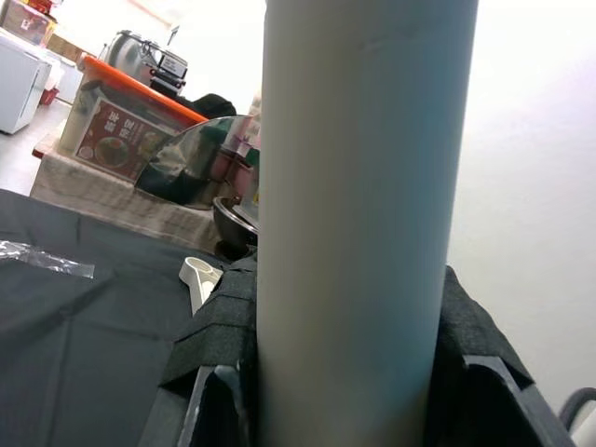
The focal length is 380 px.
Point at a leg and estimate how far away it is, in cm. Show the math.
Pixel: (359, 214)
Endpoints: (259, 219), (450, 226)
Span in pixels = sqrt((450 - 259)^2 + (226 - 219)^2) = 191 px
Actual span ≈ 3.2 cm
Distance = focal length * actual span / span in pixels = 380 * 3.2 / 191 = 6.4 cm
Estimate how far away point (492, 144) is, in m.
0.874
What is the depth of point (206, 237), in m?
1.209
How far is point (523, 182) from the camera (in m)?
0.793
